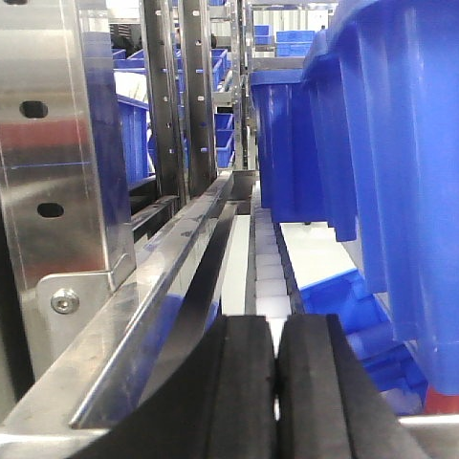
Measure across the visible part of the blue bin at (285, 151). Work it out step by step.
Real size: about 17.2 cm
Endpoints: (275, 71), (295, 221)
Apparent size = sqrt((295 - 275)^2 + (221 - 71)^2) = 151 px
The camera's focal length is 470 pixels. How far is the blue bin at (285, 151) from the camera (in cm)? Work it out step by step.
Depth = focal length * real size / apparent size = 470 * 17.2 / 151 = 53.5 cm
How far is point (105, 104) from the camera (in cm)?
25.4
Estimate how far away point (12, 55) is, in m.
0.219
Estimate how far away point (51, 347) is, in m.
0.273
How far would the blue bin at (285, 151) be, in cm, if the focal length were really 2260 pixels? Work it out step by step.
Depth = focal length * real size / apparent size = 2260 * 17.2 / 151 = 257.4 cm
